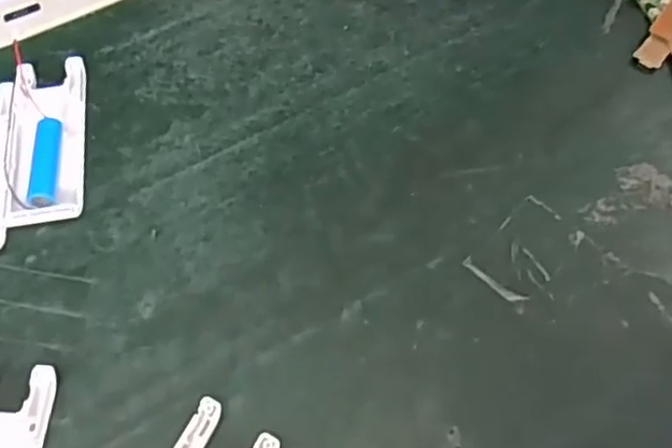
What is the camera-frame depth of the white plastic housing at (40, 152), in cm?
38.0
